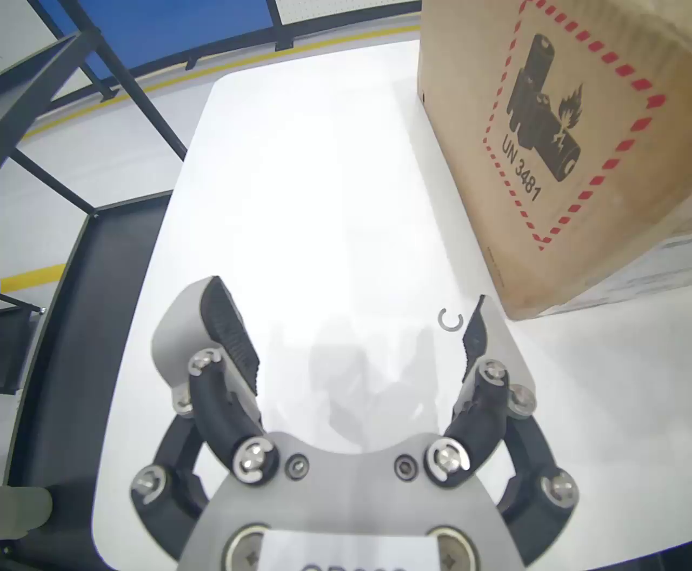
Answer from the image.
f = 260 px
the black metal rack seen at (70, 324) or the small C-shaped clip seen at (440, 321) farther away: The black metal rack
the spot at (148, 234) depth from viewpoint: 62 cm
camera depth of the spot at (579, 56): 9 cm
nearest to cam (the spot at (198, 112)|the spot at (135, 554)): The spot at (135, 554)
